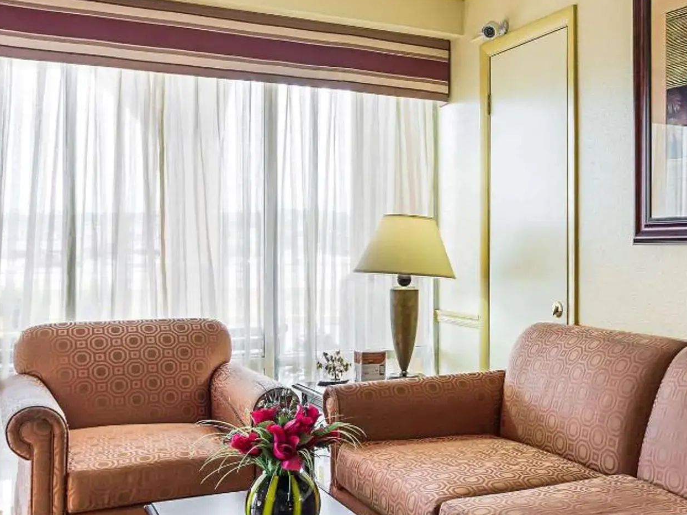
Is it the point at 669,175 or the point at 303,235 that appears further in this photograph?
the point at 303,235

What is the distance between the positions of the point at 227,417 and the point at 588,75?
79.1 inches

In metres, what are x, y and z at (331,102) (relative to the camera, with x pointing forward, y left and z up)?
(4.40, 0.04, 0.78)

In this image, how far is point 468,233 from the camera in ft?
14.1

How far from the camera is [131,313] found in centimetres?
409

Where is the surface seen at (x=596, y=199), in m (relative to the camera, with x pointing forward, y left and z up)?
(3.27, -1.00, 0.23)

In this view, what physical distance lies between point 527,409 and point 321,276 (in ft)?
5.17

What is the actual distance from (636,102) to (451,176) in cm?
157

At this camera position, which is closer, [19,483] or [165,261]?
[19,483]

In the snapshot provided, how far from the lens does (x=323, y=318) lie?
439 centimetres

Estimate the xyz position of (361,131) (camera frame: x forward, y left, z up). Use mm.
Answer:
(4453, -108, 646)

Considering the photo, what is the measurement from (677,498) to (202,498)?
4.47 ft

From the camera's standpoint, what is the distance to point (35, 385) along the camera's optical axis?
11.3 feet

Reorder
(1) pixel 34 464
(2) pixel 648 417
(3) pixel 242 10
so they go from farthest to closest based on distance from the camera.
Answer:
(3) pixel 242 10 → (1) pixel 34 464 → (2) pixel 648 417

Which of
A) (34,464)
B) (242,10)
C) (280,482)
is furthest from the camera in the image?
(242,10)

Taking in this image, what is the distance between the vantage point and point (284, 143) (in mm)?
4337

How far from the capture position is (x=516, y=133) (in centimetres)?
385

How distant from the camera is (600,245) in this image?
3252 mm

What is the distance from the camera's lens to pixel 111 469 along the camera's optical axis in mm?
3090

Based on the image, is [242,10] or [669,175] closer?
[669,175]

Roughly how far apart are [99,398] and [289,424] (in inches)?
70.2

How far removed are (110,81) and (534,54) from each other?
6.13 feet

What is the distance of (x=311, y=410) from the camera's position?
2.21 m
